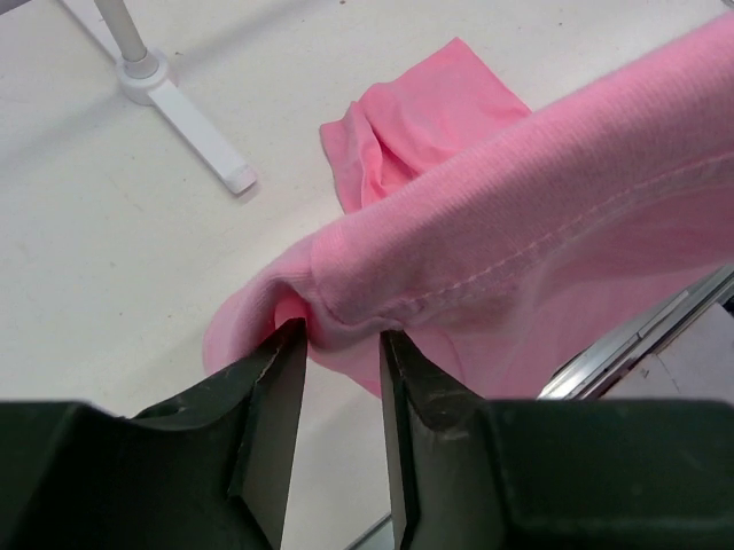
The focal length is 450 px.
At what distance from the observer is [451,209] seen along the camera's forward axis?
116 millimetres

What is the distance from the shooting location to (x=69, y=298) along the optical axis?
1.430ft

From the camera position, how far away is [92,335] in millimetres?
427

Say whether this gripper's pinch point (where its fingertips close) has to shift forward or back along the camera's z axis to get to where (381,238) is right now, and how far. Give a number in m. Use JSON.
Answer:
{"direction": "back", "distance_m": 0.028}

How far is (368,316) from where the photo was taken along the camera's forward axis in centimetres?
13.7

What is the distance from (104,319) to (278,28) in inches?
15.09

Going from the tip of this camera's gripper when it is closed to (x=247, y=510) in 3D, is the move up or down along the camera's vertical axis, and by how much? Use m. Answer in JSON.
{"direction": "down", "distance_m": 0.030}

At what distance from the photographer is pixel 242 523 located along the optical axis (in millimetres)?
90

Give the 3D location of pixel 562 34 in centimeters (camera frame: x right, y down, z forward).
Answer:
(24.8, -29.7, 54.1)

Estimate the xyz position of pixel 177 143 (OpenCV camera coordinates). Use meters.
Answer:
(-0.196, -0.147, 0.485)

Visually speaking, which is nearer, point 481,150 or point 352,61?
point 481,150

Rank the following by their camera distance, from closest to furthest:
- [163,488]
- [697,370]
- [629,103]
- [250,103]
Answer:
[163,488] < [629,103] < [697,370] < [250,103]

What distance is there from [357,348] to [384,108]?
37.0cm

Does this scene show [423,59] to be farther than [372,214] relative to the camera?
Yes

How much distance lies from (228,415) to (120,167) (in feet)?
1.577

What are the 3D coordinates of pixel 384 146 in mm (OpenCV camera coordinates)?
(27, -138, 466)

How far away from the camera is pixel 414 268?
12.8 cm

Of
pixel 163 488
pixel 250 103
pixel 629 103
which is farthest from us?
pixel 250 103

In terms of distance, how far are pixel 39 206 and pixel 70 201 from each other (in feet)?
0.103

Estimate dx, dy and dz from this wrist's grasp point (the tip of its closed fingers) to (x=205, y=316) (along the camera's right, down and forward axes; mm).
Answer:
(-142, 20, 285)

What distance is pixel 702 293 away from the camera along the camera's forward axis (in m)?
0.454

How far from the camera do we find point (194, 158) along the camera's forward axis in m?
0.481

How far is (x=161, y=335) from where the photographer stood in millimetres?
429

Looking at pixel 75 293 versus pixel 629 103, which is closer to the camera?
pixel 629 103

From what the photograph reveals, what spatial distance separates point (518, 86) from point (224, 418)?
54.8cm

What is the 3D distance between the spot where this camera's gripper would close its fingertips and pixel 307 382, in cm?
28.5

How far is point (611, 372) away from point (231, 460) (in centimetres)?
44.2
